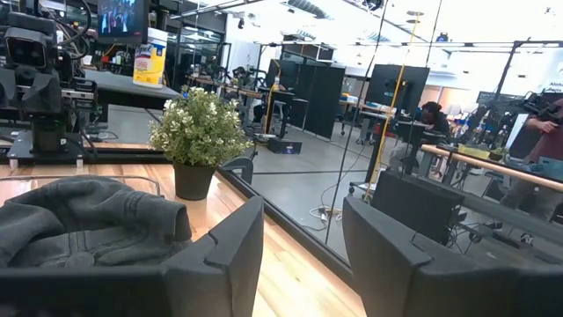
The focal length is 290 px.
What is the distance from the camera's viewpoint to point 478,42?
4290mm

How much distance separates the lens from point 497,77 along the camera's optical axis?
4315 millimetres

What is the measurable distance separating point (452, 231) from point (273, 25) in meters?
4.265

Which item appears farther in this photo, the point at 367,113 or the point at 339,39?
the point at 339,39

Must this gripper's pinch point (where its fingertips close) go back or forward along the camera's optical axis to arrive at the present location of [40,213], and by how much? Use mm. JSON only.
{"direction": "forward", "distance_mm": 194}

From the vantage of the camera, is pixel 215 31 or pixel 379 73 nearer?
pixel 379 73

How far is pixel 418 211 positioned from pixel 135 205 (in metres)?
2.501

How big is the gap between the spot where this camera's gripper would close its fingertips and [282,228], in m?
0.448

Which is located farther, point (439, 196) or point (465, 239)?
point (465, 239)

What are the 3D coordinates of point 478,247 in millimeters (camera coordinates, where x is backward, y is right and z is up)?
(-2669, 1897, -834)

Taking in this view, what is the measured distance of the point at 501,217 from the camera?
217.6 centimetres

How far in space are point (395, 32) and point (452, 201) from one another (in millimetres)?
3433

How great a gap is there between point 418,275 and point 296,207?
273.8 centimetres

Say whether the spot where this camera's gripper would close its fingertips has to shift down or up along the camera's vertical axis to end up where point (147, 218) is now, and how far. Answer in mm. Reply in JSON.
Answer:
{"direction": "down", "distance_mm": 49}

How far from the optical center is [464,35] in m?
4.436

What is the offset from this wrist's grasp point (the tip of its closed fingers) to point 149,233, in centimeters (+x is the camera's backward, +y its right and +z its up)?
(-22.0, -16.1, -6.7)

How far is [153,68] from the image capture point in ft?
3.537

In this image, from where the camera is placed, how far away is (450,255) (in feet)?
0.208

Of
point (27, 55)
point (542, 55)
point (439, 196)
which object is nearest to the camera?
point (27, 55)

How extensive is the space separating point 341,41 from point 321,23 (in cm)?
47.1

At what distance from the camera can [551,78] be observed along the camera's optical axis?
401.6 cm

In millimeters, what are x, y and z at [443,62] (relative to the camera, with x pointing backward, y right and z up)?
(-4605, 2692, 1576)

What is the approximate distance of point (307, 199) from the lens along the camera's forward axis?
2.979m

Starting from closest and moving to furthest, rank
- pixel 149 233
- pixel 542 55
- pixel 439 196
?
pixel 149 233
pixel 439 196
pixel 542 55

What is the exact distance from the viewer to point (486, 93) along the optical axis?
4421 mm

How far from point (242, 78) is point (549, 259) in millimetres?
4436

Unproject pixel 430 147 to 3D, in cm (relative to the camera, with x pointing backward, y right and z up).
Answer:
(-228.8, 122.6, 9.9)
